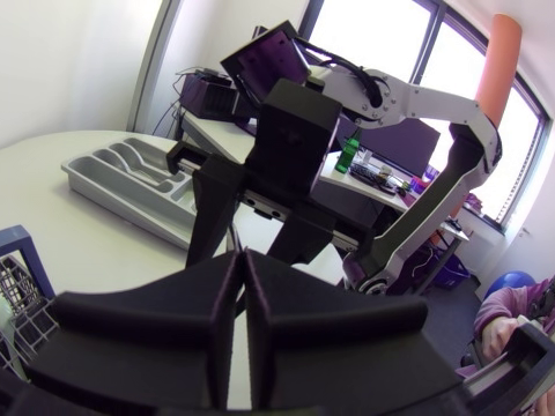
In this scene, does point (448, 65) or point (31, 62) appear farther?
point (448, 65)

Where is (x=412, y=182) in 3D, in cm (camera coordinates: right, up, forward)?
(111.8, 19.2, 195.5)

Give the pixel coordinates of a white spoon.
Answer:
[2,314]

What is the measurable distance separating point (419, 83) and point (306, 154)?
2.586 meters

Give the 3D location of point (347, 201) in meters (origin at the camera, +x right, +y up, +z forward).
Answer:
(0.625, 0.050, 2.283)

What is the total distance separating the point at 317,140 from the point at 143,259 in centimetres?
38.3

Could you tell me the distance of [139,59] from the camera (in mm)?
958

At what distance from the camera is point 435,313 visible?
184.2 cm

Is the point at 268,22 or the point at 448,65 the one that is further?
the point at 448,65

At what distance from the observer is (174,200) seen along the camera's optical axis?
1.776 feet

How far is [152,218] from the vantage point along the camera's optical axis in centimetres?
43.3

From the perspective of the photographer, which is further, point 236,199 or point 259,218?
point 259,218

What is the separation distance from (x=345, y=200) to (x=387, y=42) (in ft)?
5.050

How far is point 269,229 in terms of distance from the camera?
0.655 metres

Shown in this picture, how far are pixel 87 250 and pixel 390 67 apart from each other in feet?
8.411

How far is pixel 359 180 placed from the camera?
143.4 centimetres

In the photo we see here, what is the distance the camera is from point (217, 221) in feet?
0.503

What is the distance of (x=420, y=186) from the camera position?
6.089 ft
